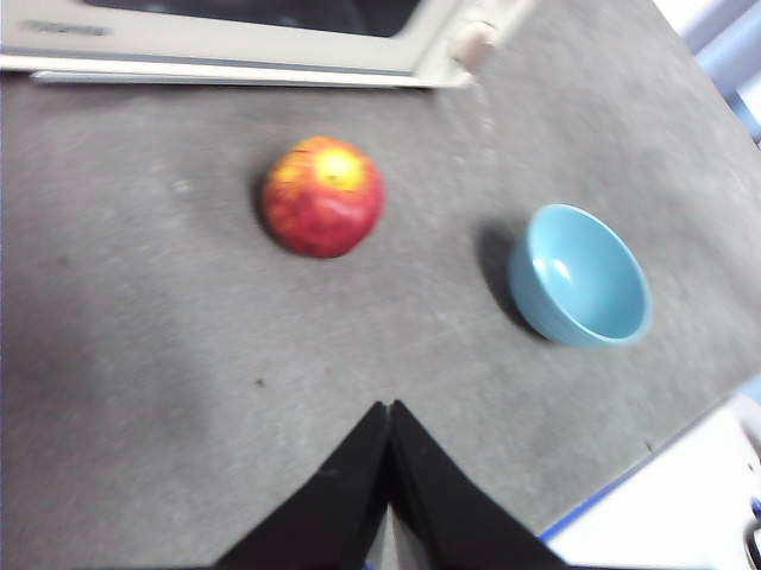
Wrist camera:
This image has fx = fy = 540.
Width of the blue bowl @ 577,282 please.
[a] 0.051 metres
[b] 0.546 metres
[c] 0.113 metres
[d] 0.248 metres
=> [c]
